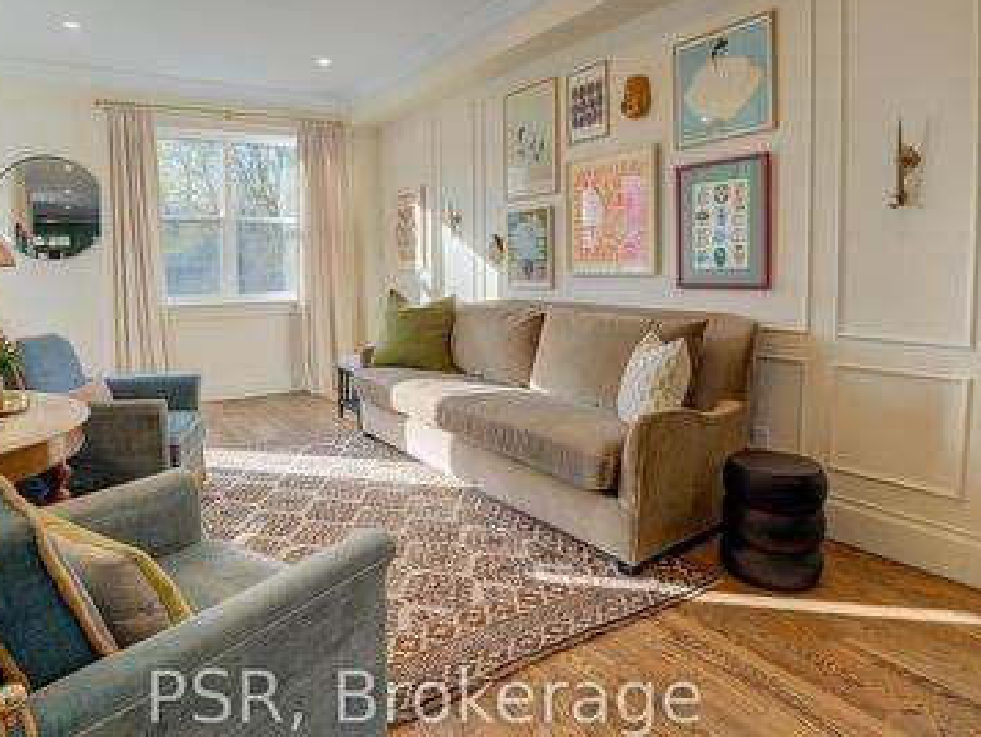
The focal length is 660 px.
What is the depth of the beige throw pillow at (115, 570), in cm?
107.1
